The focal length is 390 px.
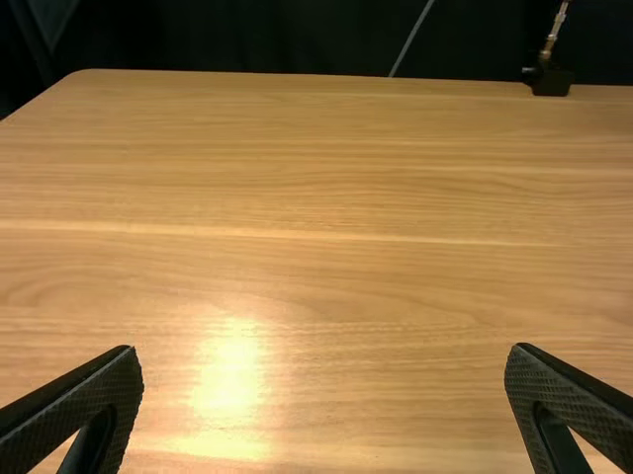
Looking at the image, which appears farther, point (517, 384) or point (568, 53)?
point (568, 53)

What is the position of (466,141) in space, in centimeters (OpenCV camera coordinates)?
(16.4, -10.5, 43.3)

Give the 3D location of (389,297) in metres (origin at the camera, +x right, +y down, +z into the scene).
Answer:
(0.048, 0.044, 0.269)

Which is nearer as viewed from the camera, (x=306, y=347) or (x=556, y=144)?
(x=306, y=347)

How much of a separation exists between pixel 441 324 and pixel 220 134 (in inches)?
12.52

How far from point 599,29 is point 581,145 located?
1.157ft

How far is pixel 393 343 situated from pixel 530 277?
0.123 metres

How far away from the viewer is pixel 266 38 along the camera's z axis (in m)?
0.701

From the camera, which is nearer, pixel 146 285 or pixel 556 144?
pixel 146 285

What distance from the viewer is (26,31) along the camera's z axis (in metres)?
0.584

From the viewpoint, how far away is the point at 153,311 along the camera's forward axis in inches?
10.15

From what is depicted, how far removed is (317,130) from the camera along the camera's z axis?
0.447 m

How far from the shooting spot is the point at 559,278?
28.3cm

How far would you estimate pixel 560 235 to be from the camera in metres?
0.318

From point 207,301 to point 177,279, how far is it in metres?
0.032

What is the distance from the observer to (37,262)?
0.290m

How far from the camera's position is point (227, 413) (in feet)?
0.685

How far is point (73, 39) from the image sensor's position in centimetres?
64.7

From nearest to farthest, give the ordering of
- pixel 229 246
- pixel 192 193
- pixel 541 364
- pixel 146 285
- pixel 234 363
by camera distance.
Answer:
pixel 541 364 → pixel 234 363 → pixel 146 285 → pixel 229 246 → pixel 192 193

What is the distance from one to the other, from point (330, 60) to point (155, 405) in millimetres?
662

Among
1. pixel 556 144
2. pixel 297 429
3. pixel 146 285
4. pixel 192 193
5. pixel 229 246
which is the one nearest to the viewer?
pixel 297 429

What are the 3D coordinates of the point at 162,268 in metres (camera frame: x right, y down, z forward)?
(-0.117, 0.025, 0.287)

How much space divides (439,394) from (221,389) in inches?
4.88
